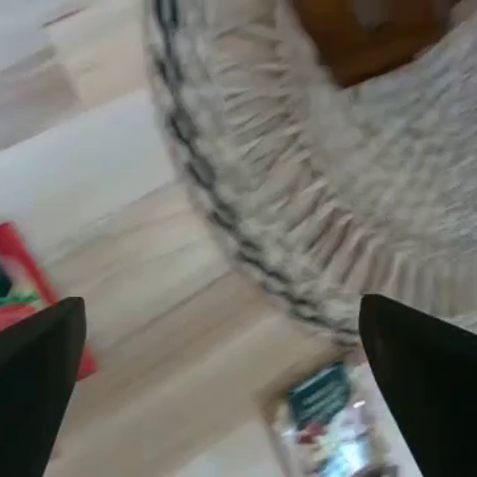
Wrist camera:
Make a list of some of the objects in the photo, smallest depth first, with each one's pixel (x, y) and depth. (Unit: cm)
brown wooden object: [358, 40]; 20.2 cm
dark green packet: [325, 394]; 24.1 cm

